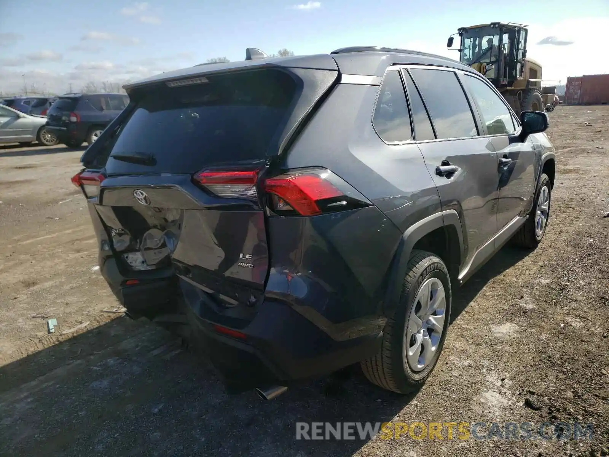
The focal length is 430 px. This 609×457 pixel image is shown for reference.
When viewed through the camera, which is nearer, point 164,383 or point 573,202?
point 164,383

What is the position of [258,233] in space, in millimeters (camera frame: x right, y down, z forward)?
(-199, 21, 1878)

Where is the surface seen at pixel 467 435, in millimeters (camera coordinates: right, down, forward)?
(855, 1081, 2268)

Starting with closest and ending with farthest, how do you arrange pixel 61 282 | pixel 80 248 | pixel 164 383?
pixel 164 383
pixel 61 282
pixel 80 248

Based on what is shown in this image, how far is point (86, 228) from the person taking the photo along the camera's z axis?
243 inches

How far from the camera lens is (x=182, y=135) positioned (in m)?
2.20

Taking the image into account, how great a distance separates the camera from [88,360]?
10.2 feet

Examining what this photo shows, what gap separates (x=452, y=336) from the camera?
3.16 m

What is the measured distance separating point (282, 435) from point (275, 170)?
1.45 meters

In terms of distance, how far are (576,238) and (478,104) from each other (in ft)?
7.99

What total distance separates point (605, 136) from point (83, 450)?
53.0 feet

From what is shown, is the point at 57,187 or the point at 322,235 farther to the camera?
the point at 57,187

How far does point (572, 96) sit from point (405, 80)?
44.7 m

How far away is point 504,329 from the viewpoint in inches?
126

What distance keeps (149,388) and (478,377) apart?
2.07m

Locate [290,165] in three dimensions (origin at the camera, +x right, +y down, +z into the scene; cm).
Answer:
(-6, -27, 186)

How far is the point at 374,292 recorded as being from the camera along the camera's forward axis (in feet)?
6.86

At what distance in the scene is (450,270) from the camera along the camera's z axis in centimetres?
287

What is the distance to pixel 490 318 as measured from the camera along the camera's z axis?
3371mm

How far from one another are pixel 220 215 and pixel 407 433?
152 centimetres

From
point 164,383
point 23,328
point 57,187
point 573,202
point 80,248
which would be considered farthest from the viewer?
point 57,187

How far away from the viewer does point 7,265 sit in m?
4.94

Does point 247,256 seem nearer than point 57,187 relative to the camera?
Yes
